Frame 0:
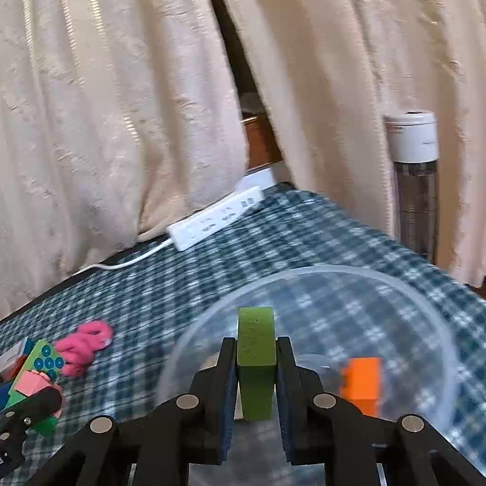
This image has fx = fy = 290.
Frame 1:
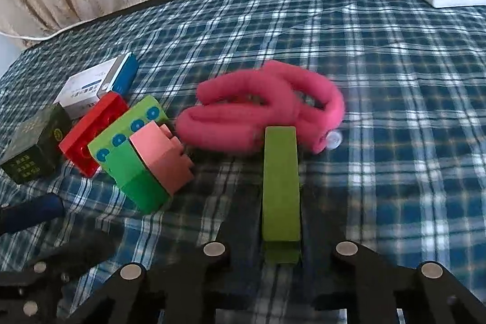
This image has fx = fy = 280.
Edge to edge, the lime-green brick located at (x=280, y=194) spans 1.5 cm.
